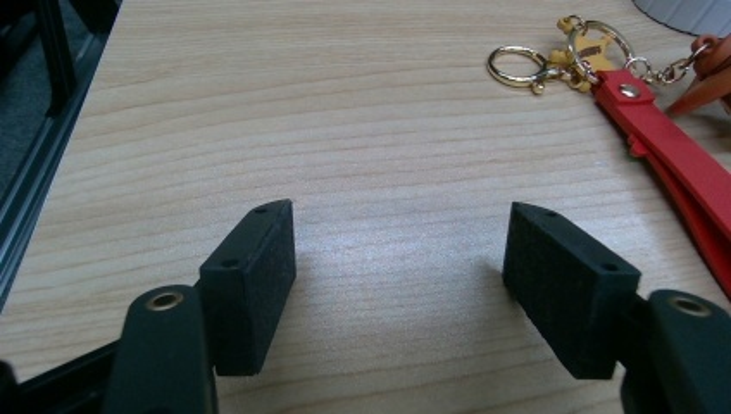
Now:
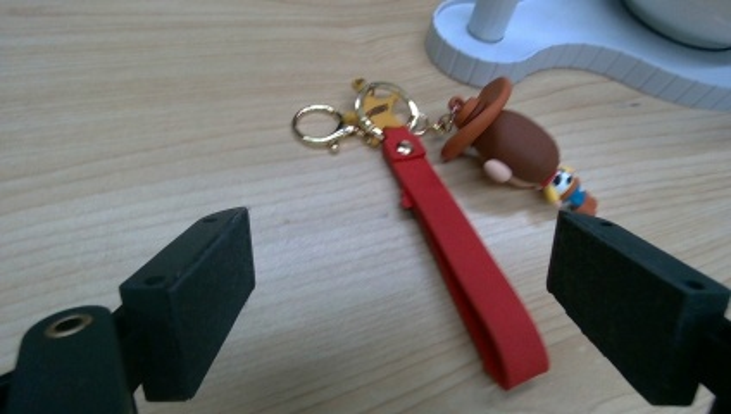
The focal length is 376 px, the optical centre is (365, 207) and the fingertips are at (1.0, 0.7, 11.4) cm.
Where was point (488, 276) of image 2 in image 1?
out of view
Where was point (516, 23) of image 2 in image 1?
out of view
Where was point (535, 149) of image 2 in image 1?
out of view
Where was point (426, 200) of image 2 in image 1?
[669, 149]
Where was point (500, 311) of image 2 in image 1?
out of view
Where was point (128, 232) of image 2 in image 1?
[326, 152]
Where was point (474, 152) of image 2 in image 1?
[717, 108]
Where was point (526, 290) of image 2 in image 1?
out of view
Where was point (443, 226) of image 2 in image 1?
[701, 182]
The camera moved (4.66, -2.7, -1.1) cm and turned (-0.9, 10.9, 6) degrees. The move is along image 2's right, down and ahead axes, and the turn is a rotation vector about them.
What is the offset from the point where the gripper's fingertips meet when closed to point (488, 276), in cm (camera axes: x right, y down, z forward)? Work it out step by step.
Same point in image 1: out of view, so can't triangulate
Depth by eye ≈ 12.9 cm
Right of the camera = (x − centre x) × depth ÷ focal length = (488 − 365) × 12.9 ÷ 376 = 4.2 cm
Down from the camera = (y − centre y) × depth ÷ focal length = (276 − 207) × 12.9 ÷ 376 = 2.4 cm
Offset = (right, down, depth) − fingertips = (4.2, 2.4, 12.9) − (1.0, 0.7, 11.4) = (3.2, 1.7, 1.5) cm
If I closed now, would that point be between the fingertips? no
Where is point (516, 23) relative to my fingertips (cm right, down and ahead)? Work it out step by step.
Same point in image 1: out of view, so can't triangulate
Depth by eye ≈ 20.6 cm
Right of the camera = (x − centre x) × depth ÷ focal length = (516 − 365) × 20.6 ÷ 376 = 8.3 cm
Down from the camera = (y − centre y) × depth ÷ focal length = (23 − 207) × 20.6 ÷ 376 = -10.1 cm
Offset = (right, down, depth) − fingertips = (8.3, -10.1, 20.6) − (1.0, 0.7, 11.4) = (7.3, -10.8, 9.2) cm
If I closed now, would that point be between the fingertips? no
